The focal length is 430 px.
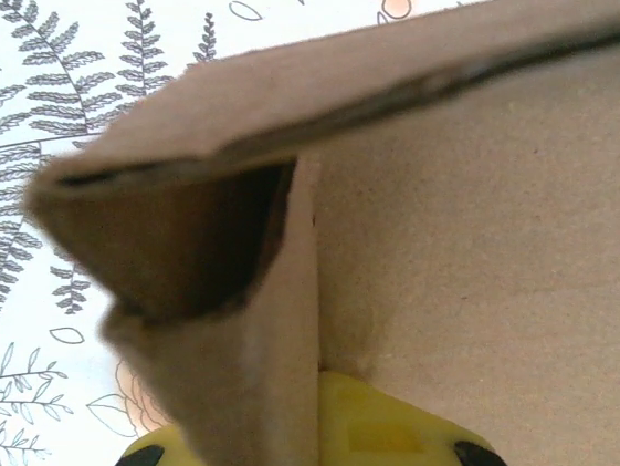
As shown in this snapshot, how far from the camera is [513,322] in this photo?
13.5 cm

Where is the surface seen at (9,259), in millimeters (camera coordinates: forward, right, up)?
(118, -84, -7)

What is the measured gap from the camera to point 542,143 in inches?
4.96

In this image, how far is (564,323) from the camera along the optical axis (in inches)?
5.40

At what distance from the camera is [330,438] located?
6.5 centimetres

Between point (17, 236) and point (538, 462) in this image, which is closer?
point (17, 236)

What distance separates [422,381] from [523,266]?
0.154 feet

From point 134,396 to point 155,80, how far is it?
0.09m

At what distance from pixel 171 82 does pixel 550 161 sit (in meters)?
0.11

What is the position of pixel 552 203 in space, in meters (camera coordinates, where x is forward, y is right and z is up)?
(0.130, 0.073, 0.009)

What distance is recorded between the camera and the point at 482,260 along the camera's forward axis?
13.1cm

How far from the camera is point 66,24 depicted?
0.394 feet

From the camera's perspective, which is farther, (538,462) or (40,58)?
(538,462)

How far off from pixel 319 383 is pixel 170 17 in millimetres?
109

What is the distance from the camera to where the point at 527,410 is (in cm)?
13.8

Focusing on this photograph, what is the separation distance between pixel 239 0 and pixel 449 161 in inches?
3.05

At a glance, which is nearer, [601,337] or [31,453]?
[31,453]

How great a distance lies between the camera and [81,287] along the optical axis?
0.12 m

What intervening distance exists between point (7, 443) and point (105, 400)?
29mm

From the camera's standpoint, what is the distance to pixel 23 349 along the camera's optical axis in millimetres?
118

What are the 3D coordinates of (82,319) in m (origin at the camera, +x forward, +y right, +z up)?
(0.120, -0.065, -0.025)
